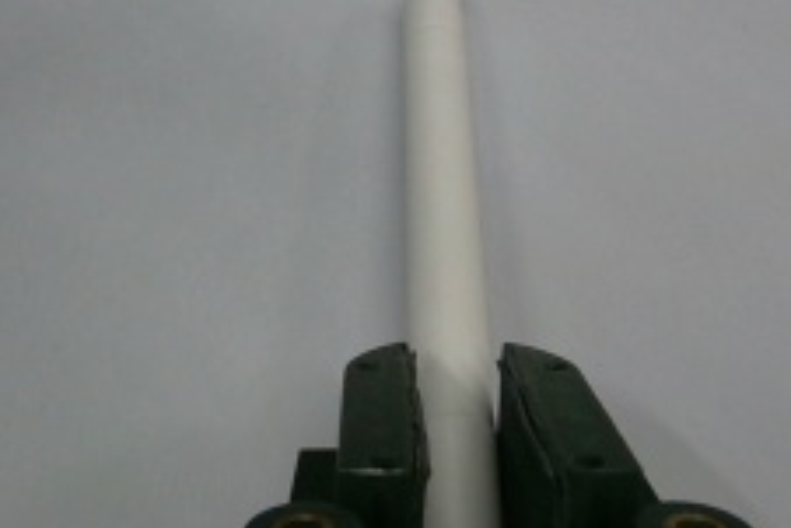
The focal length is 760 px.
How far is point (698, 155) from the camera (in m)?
0.149
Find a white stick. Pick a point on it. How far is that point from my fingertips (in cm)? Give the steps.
Where the fingertips would meet: pixel (450, 418), depth ≈ 11.2 cm
White stick: pixel (446, 264), depth ≈ 10.8 cm
Forward = object depth - fingertip depth = 10.8 - 11.2 = -0.4 cm
Right of the fingertips ≈ -0.1 cm
Down from the fingertips ≈ -2.2 cm
Straight-line distance = sqrt(forward^2 + right^2 + down^2) = sqrt((-0.4)^2 + (-0.1)^2 + (-2.2)^2) = 2.2 cm
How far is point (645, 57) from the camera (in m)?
0.164
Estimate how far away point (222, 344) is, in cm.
12.9
